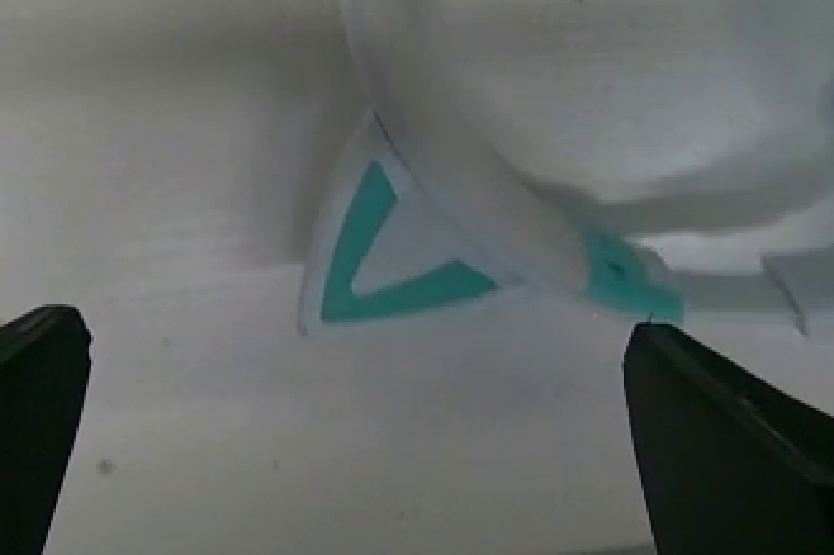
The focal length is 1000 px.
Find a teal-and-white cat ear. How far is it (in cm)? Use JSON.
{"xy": [394, 259], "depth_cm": 20.1}
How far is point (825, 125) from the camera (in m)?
0.23
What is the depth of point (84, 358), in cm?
15.8
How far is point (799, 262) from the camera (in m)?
0.23
